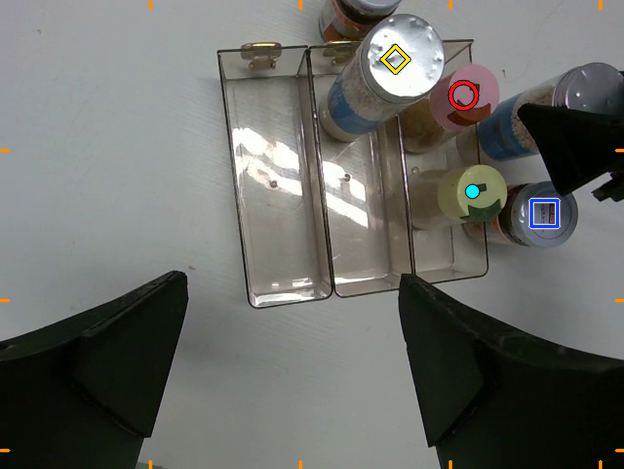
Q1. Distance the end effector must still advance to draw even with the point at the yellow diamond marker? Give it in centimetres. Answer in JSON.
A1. {"estimate_cm": 17.7}

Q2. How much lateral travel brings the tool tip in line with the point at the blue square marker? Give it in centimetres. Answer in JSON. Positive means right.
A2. {"right_cm": 22.1}

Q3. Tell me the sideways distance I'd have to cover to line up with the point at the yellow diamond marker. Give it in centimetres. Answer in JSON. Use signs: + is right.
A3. {"right_cm": 6.5}

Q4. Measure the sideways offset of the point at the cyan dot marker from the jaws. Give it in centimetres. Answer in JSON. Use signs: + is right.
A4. {"right_cm": 14.3}

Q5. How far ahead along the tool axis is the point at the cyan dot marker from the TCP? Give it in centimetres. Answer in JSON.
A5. {"estimate_cm": 15.0}

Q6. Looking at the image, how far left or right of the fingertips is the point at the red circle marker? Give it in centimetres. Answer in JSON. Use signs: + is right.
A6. {"right_cm": 13.3}

